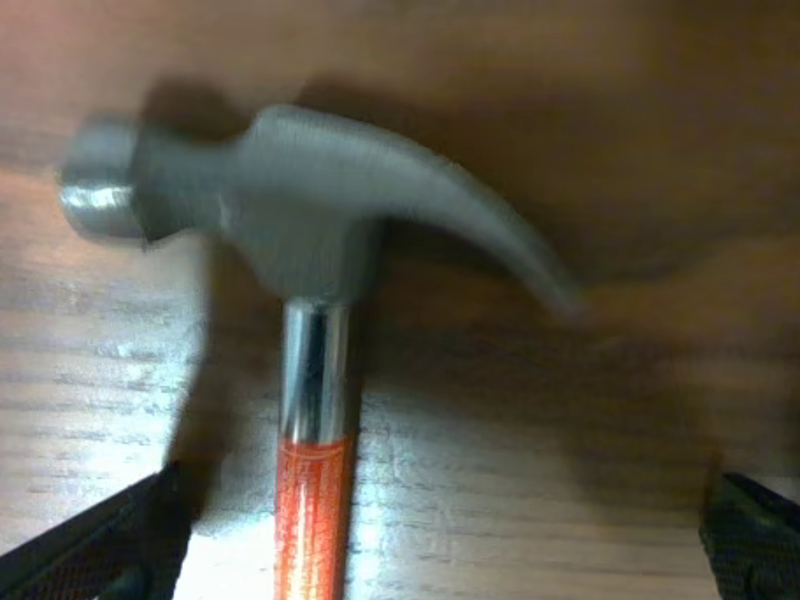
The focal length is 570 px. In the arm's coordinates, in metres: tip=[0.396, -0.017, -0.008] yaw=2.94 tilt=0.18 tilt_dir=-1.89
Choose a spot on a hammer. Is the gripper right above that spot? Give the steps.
Hammer: at (295, 190)
Where the gripper would land: (439, 508)
Error right in the image: about -0.019 m
Error up in the image: about 0.054 m
Image right, in the arm's axes = (cos(yaw), sin(yaw)) = (cos(2.94), sin(2.94)) = (-0.980, 0.200)
Image up, in the arm's axes = (-sin(yaw), cos(yaw)) = (-0.200, -0.980)
Move = error right * image right + error up * image up = -0.019 * (-0.980, 0.200) + 0.054 * (-0.200, -0.980) = (0.008, -0.057) m
Target = tip + move = (0.396, -0.017) + (0.008, -0.057) = (0.404, -0.074) m
Distance to move = sqrt(0.008^2 + (-0.057)^2) = 0.058 m
Lined up (within 0.02 m)? 0.058 >= 0.02, so no
